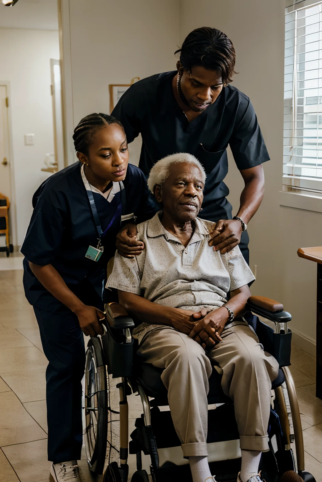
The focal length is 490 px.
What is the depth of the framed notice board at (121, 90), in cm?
424.6
